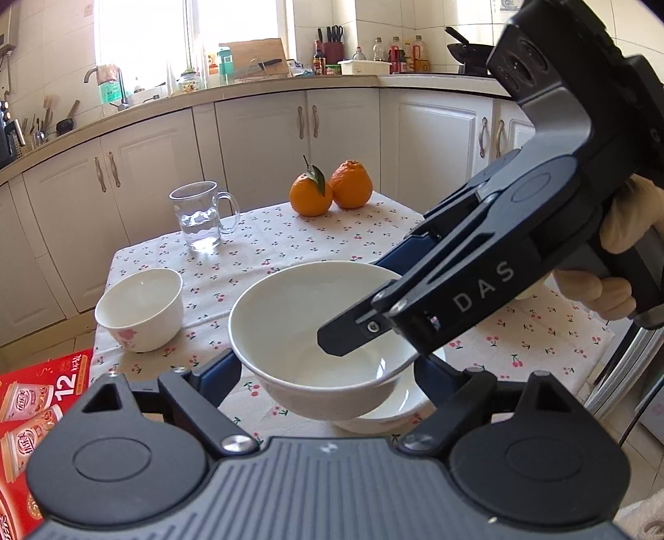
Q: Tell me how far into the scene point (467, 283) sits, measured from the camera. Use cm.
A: Around 7.8cm.
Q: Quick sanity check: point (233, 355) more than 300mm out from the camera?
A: No
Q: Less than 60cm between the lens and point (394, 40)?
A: No
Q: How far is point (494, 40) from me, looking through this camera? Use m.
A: Looks like 1.005m.
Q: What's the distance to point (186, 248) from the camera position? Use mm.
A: Its depth is about 492mm.
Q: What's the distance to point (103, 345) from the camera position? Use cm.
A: Roughly 29.9cm from the viewpoint.
